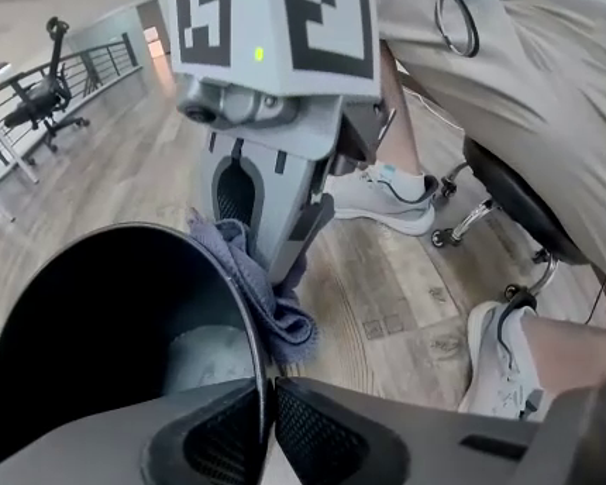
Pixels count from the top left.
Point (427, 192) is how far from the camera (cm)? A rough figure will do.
Around 41 cm.
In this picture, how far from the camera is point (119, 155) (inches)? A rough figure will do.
The camera is 28 in from point (119, 155).
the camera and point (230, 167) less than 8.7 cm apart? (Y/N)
N
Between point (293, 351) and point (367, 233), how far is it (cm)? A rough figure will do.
36 cm
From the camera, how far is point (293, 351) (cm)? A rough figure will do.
About 14 cm.
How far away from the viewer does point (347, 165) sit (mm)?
That's 158 mm.
